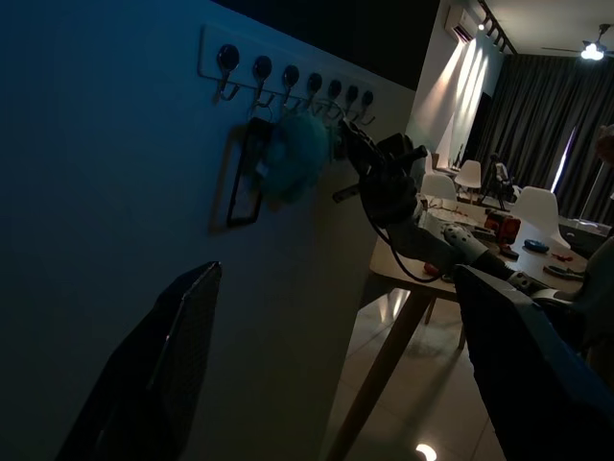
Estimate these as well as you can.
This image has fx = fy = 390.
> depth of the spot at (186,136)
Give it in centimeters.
around 33.5 cm
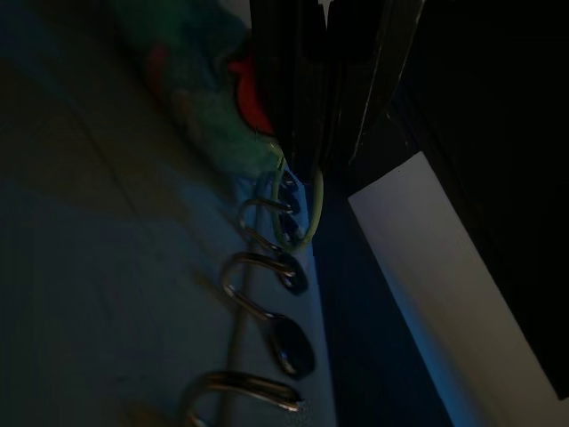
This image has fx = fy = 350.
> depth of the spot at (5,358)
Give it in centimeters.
around 8.0 cm
